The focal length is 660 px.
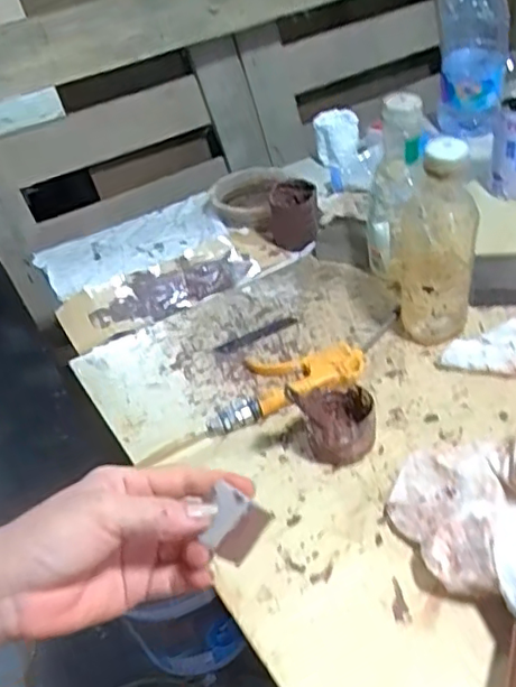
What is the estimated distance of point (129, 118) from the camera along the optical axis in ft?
4.18

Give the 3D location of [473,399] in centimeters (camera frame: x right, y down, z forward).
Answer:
(21.4, 5.5, 63.9)

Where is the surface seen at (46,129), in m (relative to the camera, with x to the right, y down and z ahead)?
(-0.356, -0.359, 1.226)

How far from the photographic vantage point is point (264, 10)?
1.21 m

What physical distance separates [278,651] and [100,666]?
1.11m

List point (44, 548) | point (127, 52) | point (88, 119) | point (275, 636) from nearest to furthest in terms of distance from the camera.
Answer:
point (44, 548) < point (275, 636) < point (127, 52) < point (88, 119)

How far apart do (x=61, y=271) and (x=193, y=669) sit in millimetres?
867

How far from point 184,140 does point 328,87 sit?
0.31 m

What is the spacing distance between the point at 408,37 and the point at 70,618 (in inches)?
52.30

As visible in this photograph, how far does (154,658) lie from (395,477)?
968 millimetres

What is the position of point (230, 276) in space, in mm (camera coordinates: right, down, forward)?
(-34, -85, 880)

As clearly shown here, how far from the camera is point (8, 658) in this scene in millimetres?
1439

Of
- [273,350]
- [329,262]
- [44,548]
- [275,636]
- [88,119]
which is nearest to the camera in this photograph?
[44,548]

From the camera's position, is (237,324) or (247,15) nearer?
(237,324)

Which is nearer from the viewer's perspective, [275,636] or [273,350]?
[275,636]

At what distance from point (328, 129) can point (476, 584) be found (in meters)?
0.79

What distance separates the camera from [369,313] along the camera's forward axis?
30.17 inches

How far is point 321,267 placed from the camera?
0.87 metres

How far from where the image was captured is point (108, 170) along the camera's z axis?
133.7 centimetres

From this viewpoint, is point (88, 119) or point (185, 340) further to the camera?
point (88, 119)

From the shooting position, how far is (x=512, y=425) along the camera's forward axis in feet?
2.01

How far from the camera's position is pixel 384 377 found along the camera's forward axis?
683mm

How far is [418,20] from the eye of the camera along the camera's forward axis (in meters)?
1.35
